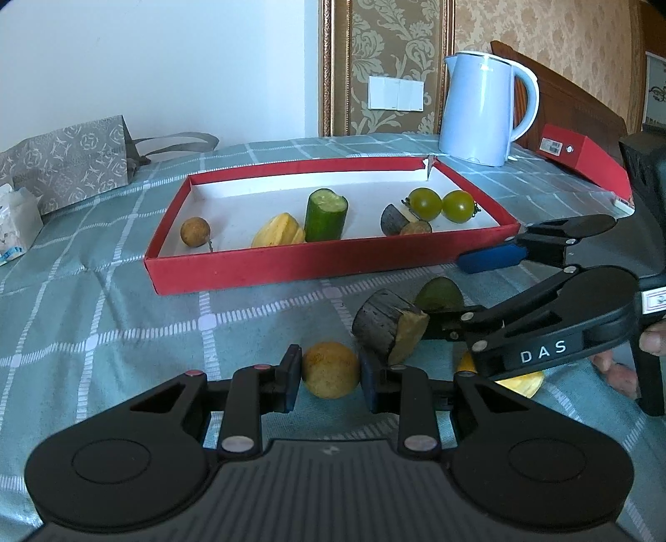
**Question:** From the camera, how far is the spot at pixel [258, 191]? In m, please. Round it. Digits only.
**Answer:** 0.36

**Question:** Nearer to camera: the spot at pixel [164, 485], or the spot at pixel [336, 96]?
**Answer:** spot at pixel [164, 485]

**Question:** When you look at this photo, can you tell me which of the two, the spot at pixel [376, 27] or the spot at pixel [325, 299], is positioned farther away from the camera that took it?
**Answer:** spot at pixel [376, 27]

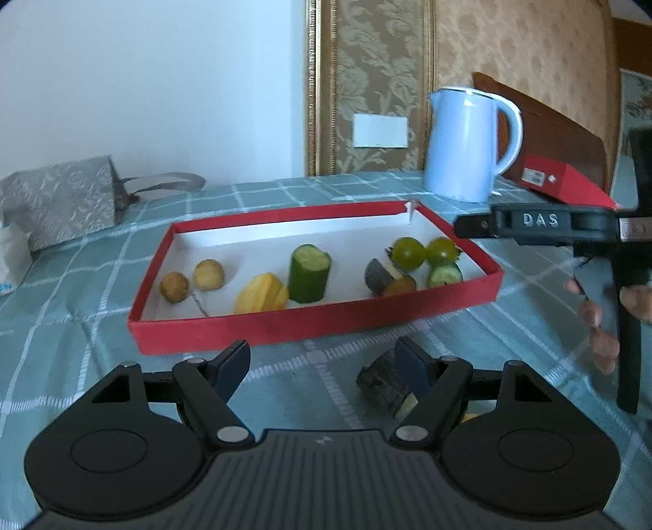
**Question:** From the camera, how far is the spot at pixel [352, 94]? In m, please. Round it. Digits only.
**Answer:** 0.67

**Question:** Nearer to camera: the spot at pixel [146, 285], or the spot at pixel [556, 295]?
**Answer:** spot at pixel [146, 285]

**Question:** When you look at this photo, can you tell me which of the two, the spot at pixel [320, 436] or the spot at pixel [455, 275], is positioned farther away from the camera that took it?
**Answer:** spot at pixel [455, 275]

